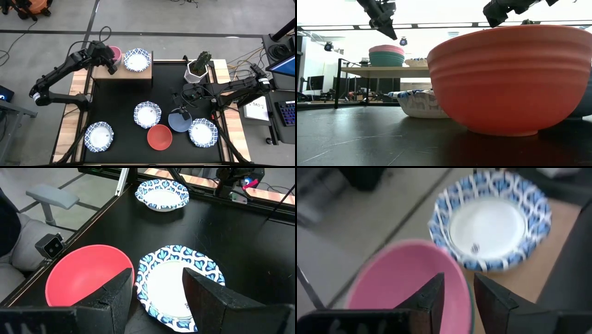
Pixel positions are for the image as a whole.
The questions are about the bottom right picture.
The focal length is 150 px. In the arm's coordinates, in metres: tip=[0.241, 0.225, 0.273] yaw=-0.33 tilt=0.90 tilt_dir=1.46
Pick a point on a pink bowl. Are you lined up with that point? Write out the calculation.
Pink bowl: at (405, 283)
Going straight down, the gripper lands at: (470, 296)
Error right in the image ≈ -0.090 m
Error up in the image ≈ 0.029 m
Image right, in the arm's axes = (cos(yaw), sin(yaw)) = (cos(-0.33), sin(-0.33)) = (0.946, -0.324)
Image up, in the arm's axes = (-sin(yaw), cos(yaw)) = (0.324, 0.946)
Move = error right · image right + error up · image up = -0.090 · (0.946, -0.324) + 0.029 · (0.324, 0.946) = (-0.076, 0.057) m
Goal = tip + move = (0.241, 0.225) + (-0.076, 0.057) = (0.165, 0.282) m
Distance to move = √((-0.076)² + 0.057²) = 0.095 m
Lined up (within 0.02 m)? 0.095 ≥ 0.02, so no
